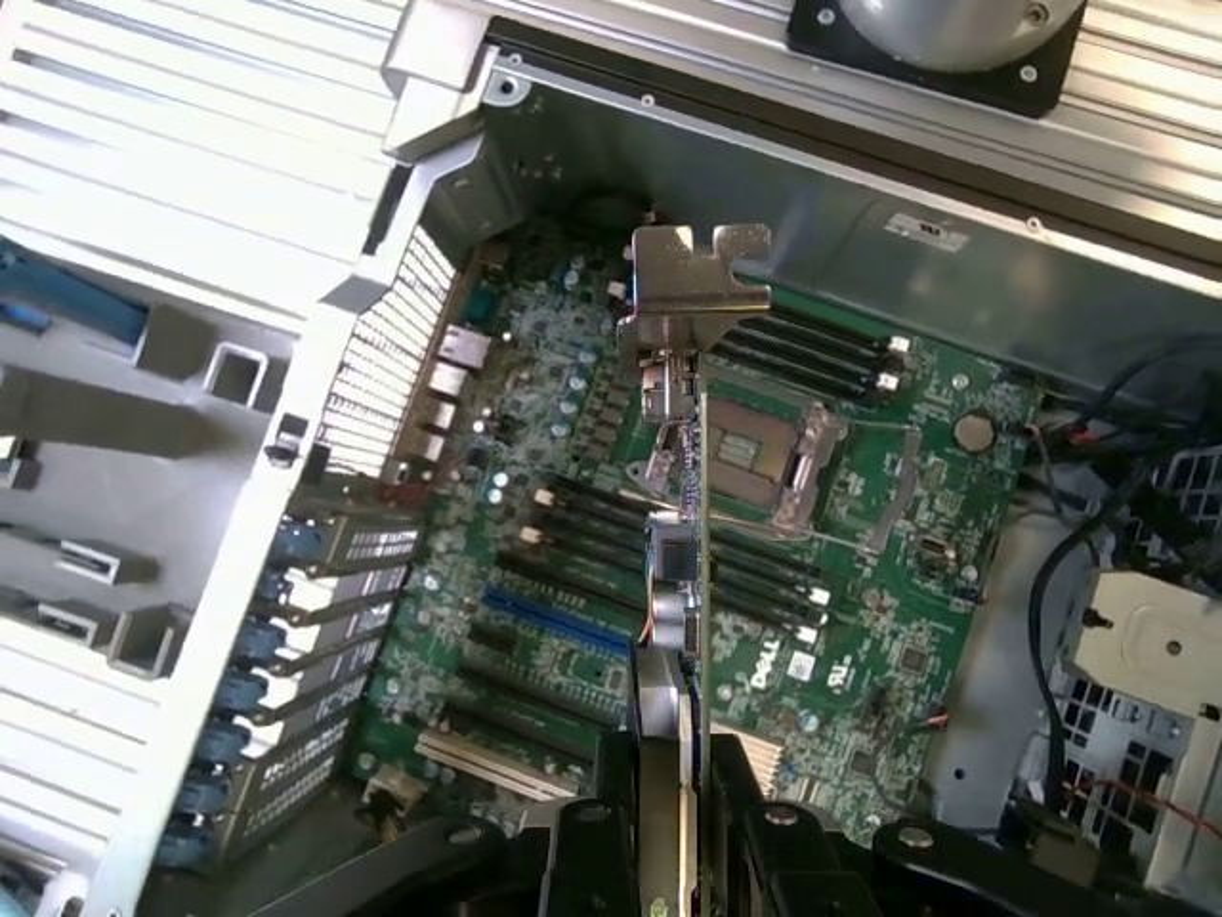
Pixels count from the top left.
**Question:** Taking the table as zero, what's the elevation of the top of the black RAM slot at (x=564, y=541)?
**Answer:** 1.7 cm

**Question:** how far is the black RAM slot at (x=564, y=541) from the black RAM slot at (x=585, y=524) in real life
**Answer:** 1.4 cm

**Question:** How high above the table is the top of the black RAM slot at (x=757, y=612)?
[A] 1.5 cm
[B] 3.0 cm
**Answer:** A

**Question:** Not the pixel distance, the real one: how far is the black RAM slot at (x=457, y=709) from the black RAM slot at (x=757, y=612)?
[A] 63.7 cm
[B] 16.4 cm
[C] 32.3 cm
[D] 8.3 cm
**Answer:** B

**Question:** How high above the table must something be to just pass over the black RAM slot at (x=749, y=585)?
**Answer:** 1.7 cm

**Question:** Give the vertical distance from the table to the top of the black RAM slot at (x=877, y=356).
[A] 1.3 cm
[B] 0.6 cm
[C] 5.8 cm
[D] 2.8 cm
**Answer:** D

